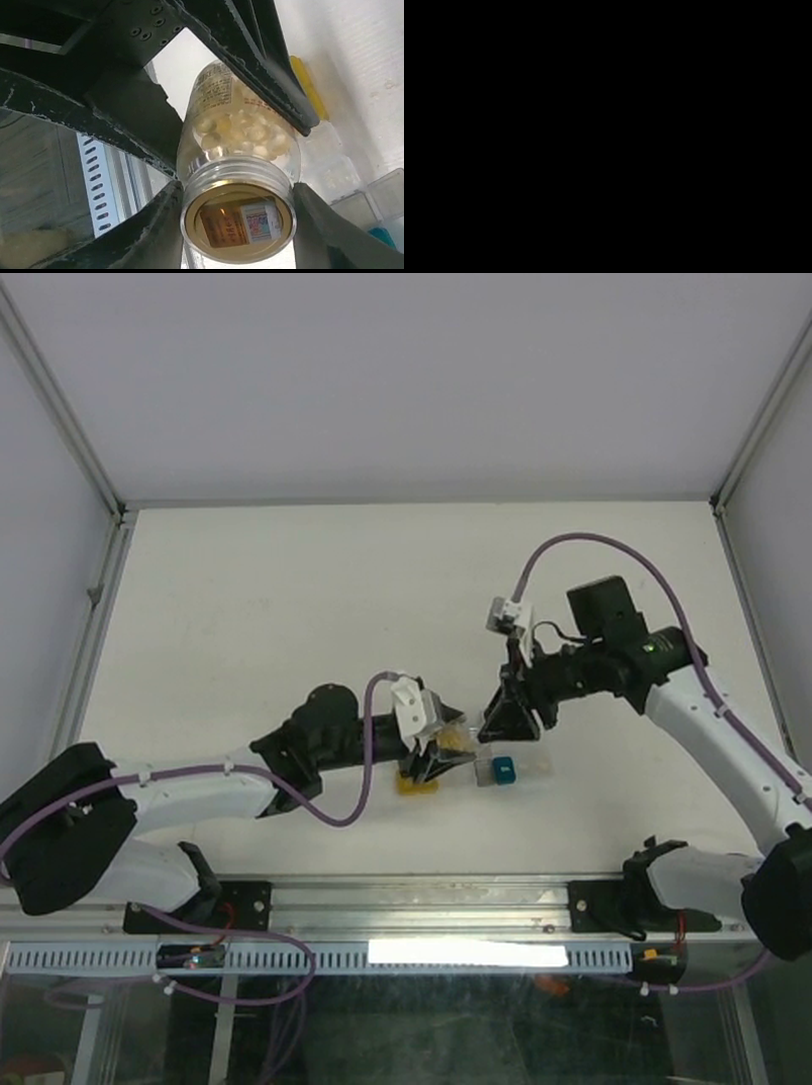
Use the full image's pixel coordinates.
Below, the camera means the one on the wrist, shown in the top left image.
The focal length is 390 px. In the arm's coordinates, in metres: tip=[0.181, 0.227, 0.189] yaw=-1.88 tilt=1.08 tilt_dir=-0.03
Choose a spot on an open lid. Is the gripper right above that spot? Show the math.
Open lid: at (394, 193)
Where the gripper would land: (337, 193)
Offset right in the picture ≈ 0.041 m
Offset up in the picture ≈ 0.000 m
Picture right, in the arm's axes = (cos(yaw), sin(yaw)) = (cos(-1.88), sin(-1.88)) = (-0.304, -0.953)
Picture up, in the arm's axes = (-sin(yaw), cos(yaw)) = (0.953, -0.304)
Move = offset right × picture right + offset up × picture up = 0.041 × (-0.304, -0.953) + 0.000 × (0.953, -0.304) = (-0.012, -0.039) m
Goal = tip + move = (0.181, 0.227) + (-0.012, -0.039) = (0.169, 0.188) m
Length of the move = √((-0.012)² + (-0.039)²) = 0.041 m
Lined up (within 0.02 m)? 0.041 ≥ 0.02, so no
